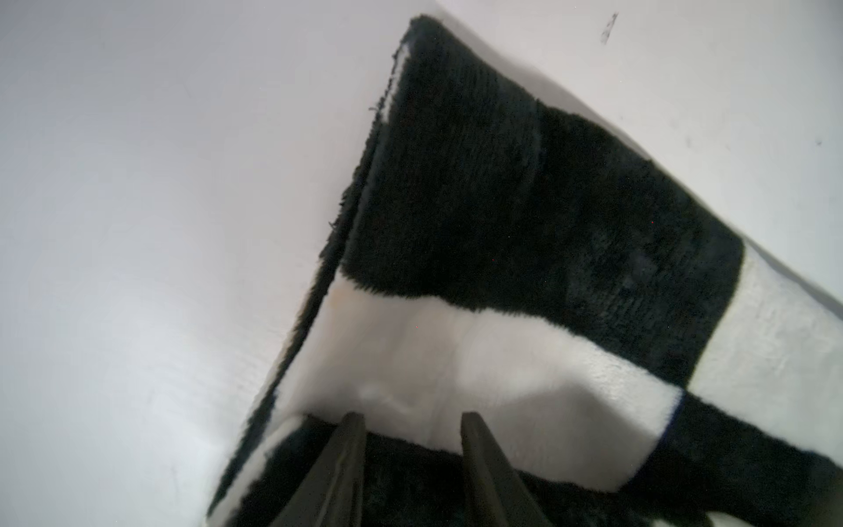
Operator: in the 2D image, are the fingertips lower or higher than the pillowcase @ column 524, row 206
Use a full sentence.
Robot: In the 2D image, the fingertips appear lower than the pillowcase @ column 524, row 206.
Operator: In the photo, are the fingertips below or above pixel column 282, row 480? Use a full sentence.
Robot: In the photo, the fingertips are above pixel column 282, row 480.
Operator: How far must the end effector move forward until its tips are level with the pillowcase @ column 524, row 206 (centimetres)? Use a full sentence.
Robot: Depth-wise, along the approach, the pillowcase @ column 524, row 206 lies in front of the fingers by 3.4 cm.
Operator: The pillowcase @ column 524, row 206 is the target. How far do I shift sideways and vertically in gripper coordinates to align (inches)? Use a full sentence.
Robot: To center the pillowcase @ column 524, row 206 on the tool axis, the gripper moves 1.4 in right and 2.3 in up.
